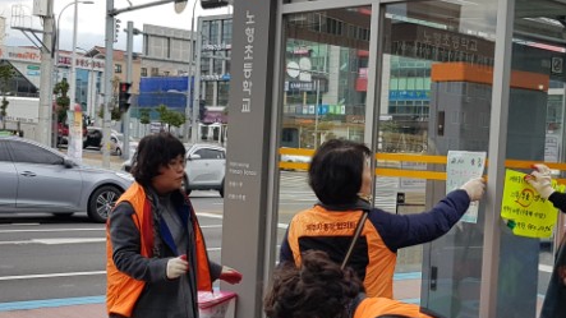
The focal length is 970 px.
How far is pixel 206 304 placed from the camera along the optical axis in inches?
210

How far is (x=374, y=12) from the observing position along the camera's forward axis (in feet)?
16.4

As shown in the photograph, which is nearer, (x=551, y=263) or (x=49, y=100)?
(x=551, y=263)

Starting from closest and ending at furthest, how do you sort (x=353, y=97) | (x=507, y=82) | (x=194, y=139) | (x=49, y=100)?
(x=507, y=82) → (x=353, y=97) → (x=49, y=100) → (x=194, y=139)

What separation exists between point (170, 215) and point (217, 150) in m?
21.7

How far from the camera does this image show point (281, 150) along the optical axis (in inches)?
214

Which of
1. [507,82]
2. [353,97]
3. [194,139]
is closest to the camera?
[507,82]

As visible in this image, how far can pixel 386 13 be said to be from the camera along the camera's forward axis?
506 centimetres

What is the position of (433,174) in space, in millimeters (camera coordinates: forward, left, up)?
(5041, -789, -80)

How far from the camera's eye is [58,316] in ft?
29.9

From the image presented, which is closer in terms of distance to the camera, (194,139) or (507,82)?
(507,82)

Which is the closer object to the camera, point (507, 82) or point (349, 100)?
point (507, 82)

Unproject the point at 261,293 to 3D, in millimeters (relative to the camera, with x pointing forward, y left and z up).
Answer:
(5330, 119, -739)

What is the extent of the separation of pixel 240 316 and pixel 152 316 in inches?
31.6

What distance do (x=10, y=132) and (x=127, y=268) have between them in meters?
56.0

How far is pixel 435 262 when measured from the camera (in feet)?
17.3

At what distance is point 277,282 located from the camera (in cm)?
248

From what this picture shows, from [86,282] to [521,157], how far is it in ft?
23.5

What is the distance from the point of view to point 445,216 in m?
4.12

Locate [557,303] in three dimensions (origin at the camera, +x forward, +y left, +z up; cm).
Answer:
(559, -162, -85)

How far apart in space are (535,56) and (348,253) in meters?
1.99

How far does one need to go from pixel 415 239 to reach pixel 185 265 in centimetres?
110

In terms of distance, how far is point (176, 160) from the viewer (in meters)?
4.76
